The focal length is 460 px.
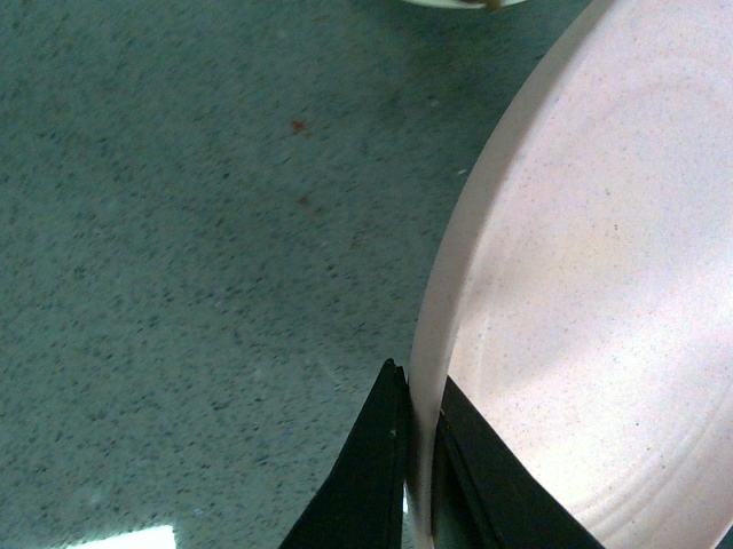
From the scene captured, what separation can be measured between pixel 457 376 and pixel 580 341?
0.132 feet

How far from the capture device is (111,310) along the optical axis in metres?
0.229

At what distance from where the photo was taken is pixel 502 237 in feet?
0.352

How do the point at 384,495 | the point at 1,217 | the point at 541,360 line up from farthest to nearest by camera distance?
the point at 1,217 > the point at 541,360 > the point at 384,495

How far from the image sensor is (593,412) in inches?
5.44

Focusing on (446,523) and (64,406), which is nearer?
(446,523)

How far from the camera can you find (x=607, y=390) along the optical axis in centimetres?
13.8

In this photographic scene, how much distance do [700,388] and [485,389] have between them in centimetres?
10.2

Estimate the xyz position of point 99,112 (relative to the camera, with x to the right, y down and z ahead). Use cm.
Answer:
(-13.6, -8.6, 23.0)

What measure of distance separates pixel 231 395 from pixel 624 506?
183mm

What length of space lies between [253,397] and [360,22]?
21.8 cm

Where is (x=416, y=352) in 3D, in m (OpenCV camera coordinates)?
(0.009, 0.013, 0.084)

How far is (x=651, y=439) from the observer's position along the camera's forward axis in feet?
0.528

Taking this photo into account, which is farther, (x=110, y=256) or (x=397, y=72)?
(x=397, y=72)

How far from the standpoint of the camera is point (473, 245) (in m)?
0.075

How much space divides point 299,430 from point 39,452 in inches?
4.99

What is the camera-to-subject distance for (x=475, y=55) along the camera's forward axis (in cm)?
27.3

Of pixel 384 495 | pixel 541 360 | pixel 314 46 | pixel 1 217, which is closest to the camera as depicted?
pixel 384 495

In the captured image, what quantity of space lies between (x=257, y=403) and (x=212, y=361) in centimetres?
3.2

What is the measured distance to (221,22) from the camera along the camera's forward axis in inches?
9.58

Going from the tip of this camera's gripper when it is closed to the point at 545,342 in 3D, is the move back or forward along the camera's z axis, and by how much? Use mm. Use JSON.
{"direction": "forward", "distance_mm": 19}

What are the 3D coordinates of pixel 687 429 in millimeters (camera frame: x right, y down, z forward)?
(121, 56, 170)

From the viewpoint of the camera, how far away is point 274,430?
24.5 centimetres

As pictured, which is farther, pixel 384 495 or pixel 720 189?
pixel 720 189

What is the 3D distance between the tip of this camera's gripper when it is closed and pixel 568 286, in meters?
0.051

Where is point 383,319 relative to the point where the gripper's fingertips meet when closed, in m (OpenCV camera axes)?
(0.001, 0.000, 0.154)

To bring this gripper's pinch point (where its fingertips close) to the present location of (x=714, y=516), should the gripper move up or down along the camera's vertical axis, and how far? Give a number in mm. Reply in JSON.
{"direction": "down", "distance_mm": 69}
